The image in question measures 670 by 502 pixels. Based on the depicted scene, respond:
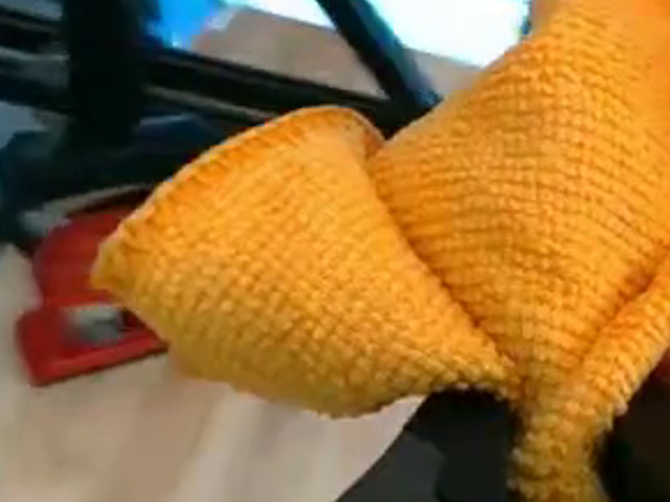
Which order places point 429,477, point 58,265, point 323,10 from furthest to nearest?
point 323,10 > point 58,265 > point 429,477

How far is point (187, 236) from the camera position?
8.5 cm

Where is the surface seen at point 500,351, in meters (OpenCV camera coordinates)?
(0.018, 0.011, 0.080)

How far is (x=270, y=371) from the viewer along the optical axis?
0.083 metres

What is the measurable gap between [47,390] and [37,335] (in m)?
0.024

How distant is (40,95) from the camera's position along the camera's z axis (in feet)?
1.522

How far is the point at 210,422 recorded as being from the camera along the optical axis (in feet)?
1.094

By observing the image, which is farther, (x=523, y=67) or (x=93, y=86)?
(x=93, y=86)

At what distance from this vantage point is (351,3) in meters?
0.393

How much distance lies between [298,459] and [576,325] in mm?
260

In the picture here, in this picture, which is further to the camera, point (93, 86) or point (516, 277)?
point (93, 86)

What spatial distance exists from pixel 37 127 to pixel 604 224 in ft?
1.412

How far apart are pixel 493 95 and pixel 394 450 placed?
0.042 meters

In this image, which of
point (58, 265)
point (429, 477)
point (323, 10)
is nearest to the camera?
point (429, 477)

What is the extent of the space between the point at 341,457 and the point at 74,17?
26.6 centimetres

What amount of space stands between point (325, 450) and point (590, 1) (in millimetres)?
268

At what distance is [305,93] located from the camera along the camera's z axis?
19.12 inches

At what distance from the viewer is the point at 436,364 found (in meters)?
0.079

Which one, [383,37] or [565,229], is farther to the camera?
[383,37]

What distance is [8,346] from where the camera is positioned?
1.170 feet

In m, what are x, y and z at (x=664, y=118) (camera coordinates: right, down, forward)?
(0.039, -0.016, 0.083)

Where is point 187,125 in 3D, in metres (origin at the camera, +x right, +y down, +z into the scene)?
(-0.079, -0.070, 0.441)

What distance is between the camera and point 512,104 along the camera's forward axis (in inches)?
3.32
